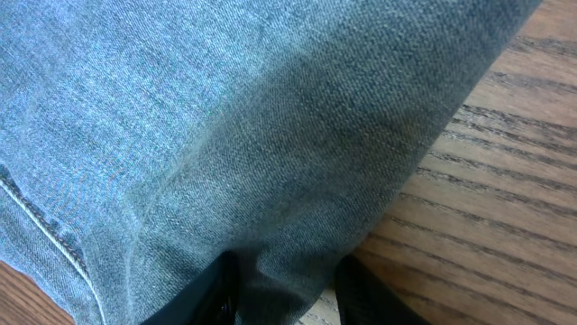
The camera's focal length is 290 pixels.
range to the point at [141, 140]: 4.5 inches
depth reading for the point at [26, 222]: 5.3 inches
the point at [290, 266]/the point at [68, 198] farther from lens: the point at [68, 198]
